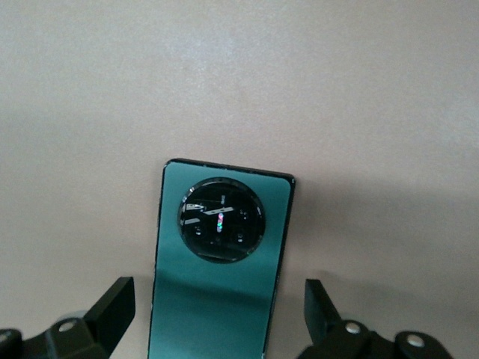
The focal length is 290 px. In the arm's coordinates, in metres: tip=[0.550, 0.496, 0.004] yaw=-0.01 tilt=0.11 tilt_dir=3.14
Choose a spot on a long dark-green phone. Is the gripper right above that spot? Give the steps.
Long dark-green phone: at (217, 261)
Where the gripper would land: (223, 283)
Error right in the picture: about -0.002 m
Error up in the picture: about 0.015 m
Picture right, in the arm's axes = (cos(yaw), sin(yaw)) = (cos(-0.01), sin(-0.01)) = (1.000, -0.010)
Picture up, in the arm's axes = (-sin(yaw), cos(yaw)) = (0.010, 1.000)
Move = error right * picture right + error up * picture up = -0.002 * (1.000, -0.010) + 0.015 * (0.010, 1.000) = (-0.002, 0.015) m
New position = tip + move = (0.550, 0.496) + (-0.002, 0.015) = (0.548, 0.511) m
Length of the move = sqrt((-0.002)^2 + 0.015^2) = 0.015 m
Lined up (within 0.02 m)? 0.015 < 0.02, so yes
